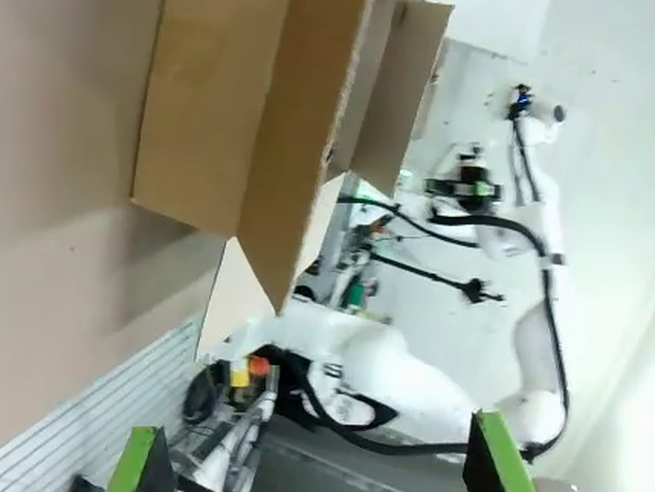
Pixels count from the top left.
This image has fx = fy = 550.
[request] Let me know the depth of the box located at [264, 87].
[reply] about 379 millimeters
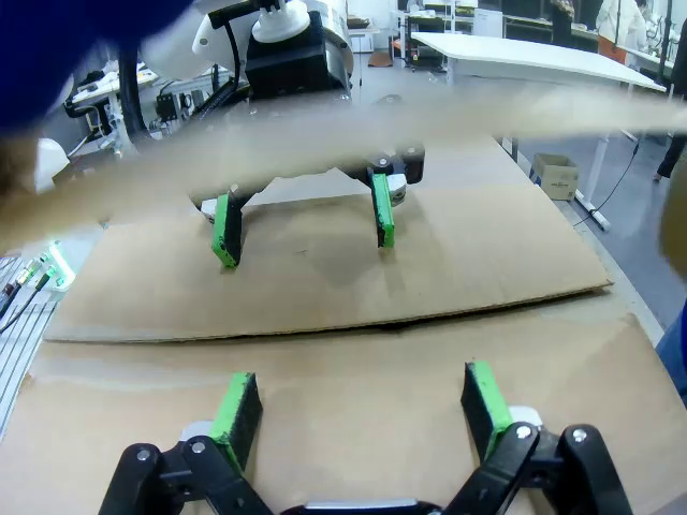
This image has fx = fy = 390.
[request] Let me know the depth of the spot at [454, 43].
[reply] about 1348 millimeters
